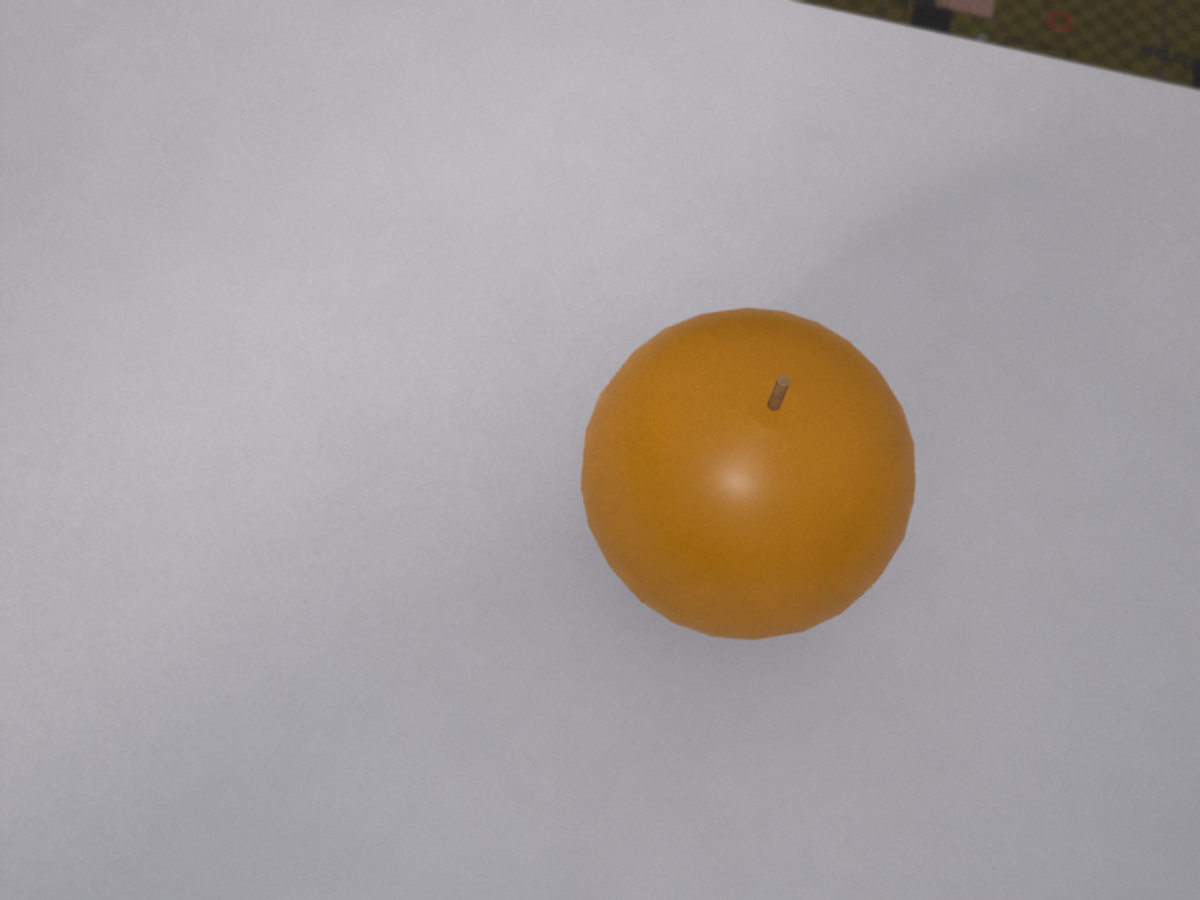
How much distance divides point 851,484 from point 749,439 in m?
0.022

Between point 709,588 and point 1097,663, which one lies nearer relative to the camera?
point 709,588

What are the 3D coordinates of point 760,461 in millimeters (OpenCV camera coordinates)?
(30, 2, 241)

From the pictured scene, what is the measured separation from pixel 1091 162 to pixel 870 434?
0.515 ft

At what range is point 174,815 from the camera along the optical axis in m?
0.269

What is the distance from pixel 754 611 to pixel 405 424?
0.105m

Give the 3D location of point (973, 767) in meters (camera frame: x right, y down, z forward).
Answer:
(0.083, 0.071, 0.283)

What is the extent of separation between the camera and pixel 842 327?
32.9cm

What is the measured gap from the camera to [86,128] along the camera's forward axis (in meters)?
0.341

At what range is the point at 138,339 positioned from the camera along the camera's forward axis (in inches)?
12.42

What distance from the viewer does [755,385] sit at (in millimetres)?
246

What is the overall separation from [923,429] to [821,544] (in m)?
0.087

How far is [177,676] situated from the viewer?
0.923 feet

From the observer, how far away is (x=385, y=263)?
32.9 centimetres

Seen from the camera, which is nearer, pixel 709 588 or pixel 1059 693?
pixel 709 588

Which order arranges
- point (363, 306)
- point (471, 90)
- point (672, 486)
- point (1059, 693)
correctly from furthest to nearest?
point (471, 90) → point (363, 306) → point (1059, 693) → point (672, 486)

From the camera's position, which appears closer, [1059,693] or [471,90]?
[1059,693]

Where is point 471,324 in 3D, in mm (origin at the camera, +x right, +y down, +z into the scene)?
(-33, -32, 323)

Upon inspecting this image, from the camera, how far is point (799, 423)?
24.3 cm

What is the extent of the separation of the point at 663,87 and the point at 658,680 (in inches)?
6.66

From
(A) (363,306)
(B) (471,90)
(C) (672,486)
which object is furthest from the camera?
(B) (471,90)

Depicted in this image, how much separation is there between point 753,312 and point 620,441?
1.58 inches

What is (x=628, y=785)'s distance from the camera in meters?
0.277
